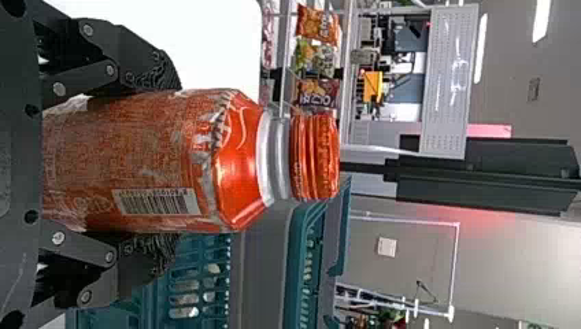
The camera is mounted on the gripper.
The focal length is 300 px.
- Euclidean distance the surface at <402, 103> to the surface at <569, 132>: 17 feet.
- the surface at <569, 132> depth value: 9 feet.
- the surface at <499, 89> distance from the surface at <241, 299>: 17 feet.
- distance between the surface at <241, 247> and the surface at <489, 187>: 5 feet.
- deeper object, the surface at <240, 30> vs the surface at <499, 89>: The surface at <499, 89>.
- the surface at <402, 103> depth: 25 feet.
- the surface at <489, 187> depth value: 4 feet.
